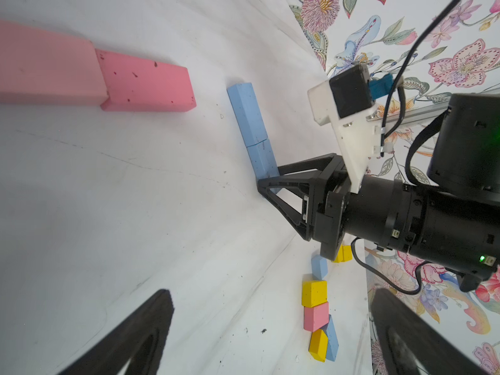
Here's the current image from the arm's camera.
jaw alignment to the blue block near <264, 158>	left 0.010m and up 0.004m
